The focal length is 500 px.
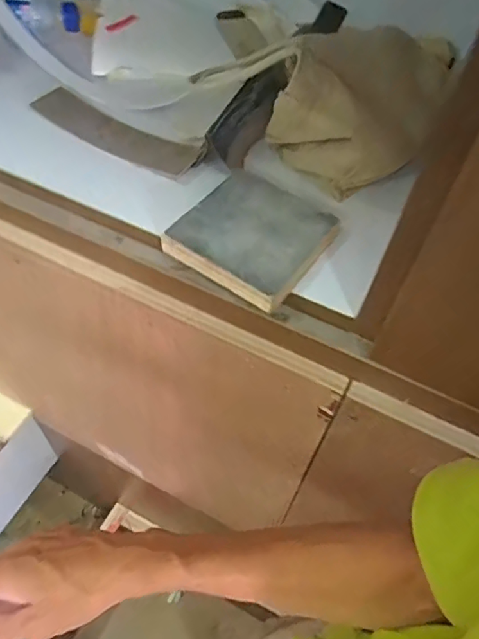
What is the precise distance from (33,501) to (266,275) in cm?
127.5

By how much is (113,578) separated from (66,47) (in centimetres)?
57.8

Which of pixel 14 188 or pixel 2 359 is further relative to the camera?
pixel 2 359

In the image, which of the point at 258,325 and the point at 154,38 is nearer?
the point at 258,325

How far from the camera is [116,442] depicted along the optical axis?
2.758 ft

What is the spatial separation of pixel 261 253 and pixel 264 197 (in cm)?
7.2

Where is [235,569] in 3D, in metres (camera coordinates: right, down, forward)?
(-0.003, 0.183, 0.366)

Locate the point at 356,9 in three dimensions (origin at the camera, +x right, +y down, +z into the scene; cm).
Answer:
(15.3, -40.7, 65.7)

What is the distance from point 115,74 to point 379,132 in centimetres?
31.8

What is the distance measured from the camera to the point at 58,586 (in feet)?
1.17

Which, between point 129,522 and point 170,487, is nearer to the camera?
point 170,487

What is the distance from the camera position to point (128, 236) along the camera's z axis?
0.45 metres

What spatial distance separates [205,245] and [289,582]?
0.868ft

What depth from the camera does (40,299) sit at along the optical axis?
564 millimetres

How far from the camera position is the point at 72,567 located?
1.183 ft

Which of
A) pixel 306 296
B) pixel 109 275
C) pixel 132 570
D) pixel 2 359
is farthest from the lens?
pixel 2 359

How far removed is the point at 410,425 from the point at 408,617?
138 millimetres

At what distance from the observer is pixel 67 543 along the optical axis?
14.90 inches

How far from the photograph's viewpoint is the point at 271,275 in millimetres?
395

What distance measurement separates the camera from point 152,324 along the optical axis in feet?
1.62

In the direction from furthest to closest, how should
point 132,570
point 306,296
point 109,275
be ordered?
point 109,275
point 306,296
point 132,570

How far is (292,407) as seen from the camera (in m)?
0.48

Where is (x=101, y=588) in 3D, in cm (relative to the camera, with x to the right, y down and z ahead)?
(-9.9, 19.2, 35.7)
